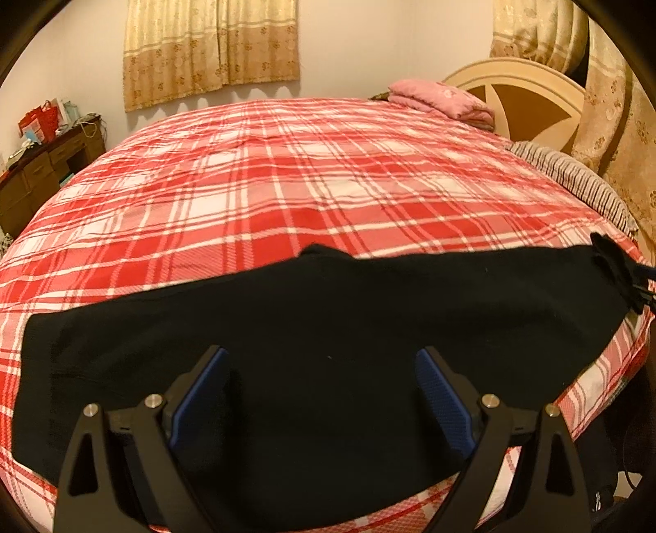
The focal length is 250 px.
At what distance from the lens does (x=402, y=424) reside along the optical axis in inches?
4.16

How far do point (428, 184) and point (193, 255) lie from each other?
0.31m

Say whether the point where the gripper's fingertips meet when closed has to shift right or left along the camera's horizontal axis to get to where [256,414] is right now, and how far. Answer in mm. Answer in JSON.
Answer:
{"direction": "left", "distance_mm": 30}

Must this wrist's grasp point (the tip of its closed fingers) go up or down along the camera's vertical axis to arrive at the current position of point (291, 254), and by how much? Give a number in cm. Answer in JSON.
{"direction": "up", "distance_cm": 5.5}

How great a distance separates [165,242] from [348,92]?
229.5 centimetres

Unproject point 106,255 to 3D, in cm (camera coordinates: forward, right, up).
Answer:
(18.5, -21.6, 2.5)

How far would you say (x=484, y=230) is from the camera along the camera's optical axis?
23.9cm

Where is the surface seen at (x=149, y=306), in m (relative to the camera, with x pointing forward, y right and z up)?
(0.133, -0.108, -0.017)

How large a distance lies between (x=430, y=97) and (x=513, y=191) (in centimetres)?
99.5

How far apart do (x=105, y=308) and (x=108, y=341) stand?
0.083 ft

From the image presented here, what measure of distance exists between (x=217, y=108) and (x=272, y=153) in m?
0.87

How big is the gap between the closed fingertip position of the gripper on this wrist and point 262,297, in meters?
0.04

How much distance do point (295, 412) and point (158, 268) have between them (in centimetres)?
16.0

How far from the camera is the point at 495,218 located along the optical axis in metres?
0.26

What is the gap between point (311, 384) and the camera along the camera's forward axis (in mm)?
119

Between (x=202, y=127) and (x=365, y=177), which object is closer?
(x=365, y=177)

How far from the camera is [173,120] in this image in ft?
2.61

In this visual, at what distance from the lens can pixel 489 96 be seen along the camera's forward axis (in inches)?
36.20

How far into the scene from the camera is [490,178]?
1.250 ft

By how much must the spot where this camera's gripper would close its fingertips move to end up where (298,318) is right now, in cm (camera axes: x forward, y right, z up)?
(1.1, -1.2, 1.3)

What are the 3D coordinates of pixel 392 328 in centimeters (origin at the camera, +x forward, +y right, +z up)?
(14.2, 4.3, -2.9)

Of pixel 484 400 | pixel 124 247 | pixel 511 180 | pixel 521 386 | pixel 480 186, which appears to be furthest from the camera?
pixel 511 180

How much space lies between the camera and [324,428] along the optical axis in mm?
104

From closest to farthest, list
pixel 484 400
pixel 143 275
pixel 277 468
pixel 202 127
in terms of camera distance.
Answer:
pixel 484 400, pixel 277 468, pixel 143 275, pixel 202 127

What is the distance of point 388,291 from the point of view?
0.15m

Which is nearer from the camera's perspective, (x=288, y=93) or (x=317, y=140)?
(x=317, y=140)

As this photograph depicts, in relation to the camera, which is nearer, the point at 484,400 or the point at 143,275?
the point at 484,400
